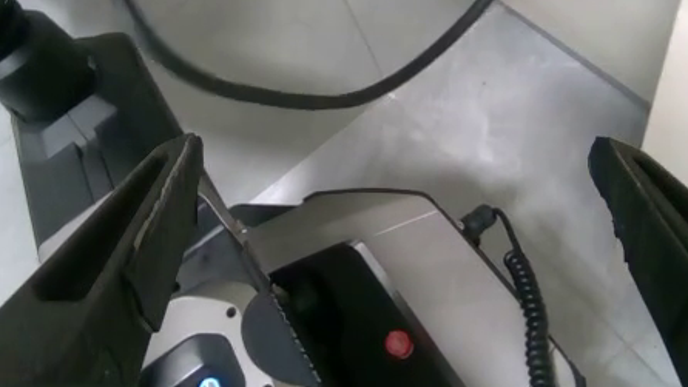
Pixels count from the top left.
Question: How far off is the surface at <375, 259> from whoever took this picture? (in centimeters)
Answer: 81.3 centimeters

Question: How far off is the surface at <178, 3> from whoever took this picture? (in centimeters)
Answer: 63.4 centimeters

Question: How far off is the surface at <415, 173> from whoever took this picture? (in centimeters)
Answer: 87.9 centimeters

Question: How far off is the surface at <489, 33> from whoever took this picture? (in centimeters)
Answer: 89.3 centimeters

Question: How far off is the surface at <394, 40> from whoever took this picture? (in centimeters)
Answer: 84.6 centimeters

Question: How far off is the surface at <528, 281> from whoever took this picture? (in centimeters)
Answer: 72.4 centimeters

